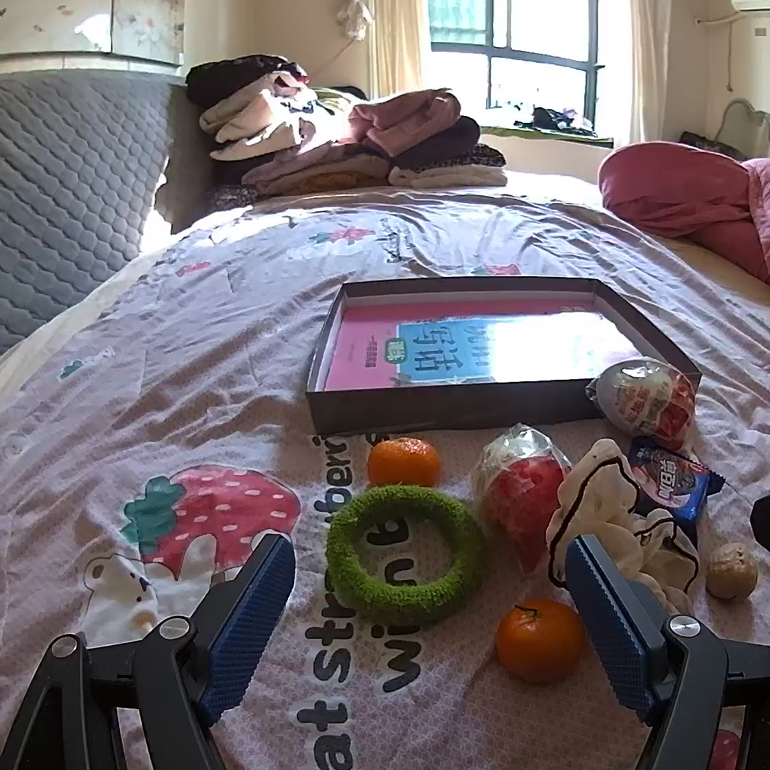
Question: If the walnut-like ball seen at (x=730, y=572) were shoved straight away from the green fuzzy scrunchie, which way would it slide in the camera's view, left or right?
Answer: Right.

Question: If this photo were flipped left-to-right, would the blue biscuit packet seen at (x=676, y=484) appear to the right or left of the green fuzzy scrunchie?
Answer: Left.

Question: From the camera's own point of view, is the walnut-like ball toward its left or right?
Answer: Right.

